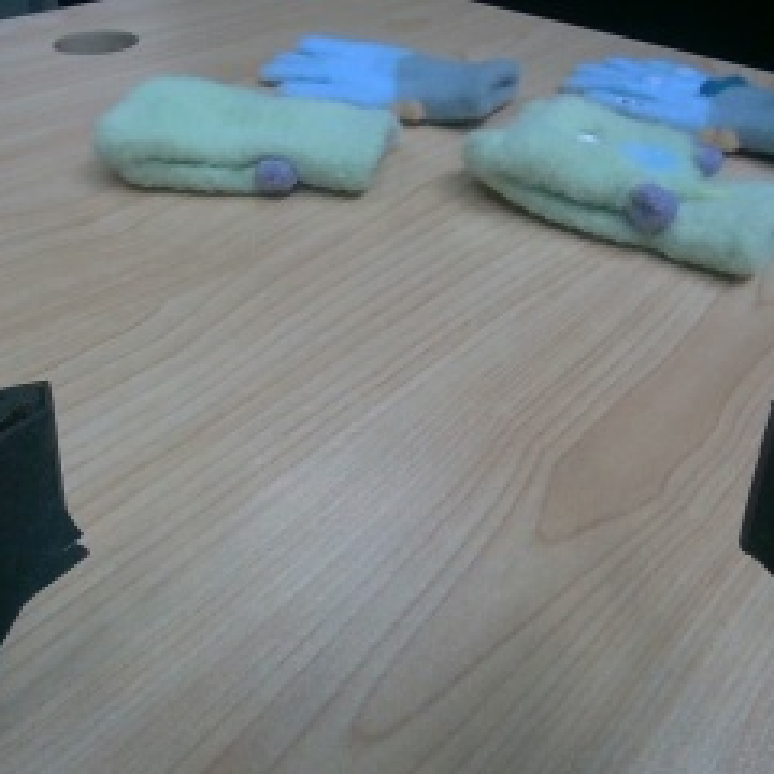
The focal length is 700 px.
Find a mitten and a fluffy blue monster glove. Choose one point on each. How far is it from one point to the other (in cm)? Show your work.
Mitten: pixel (195, 137), depth ≈ 26.5 cm
Fluffy blue monster glove: pixel (366, 72), depth ≈ 35.2 cm
Gap across the image ≈ 9.3 cm
Depth gap = 35.2 − 26.5 = 8.7 cm
Total distance = √(gap across the image² + depth gap²) = √(9.3² + 8.7²) = 12.7 cm
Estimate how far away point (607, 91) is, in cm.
34.2
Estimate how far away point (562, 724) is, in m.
0.123
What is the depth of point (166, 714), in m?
0.123
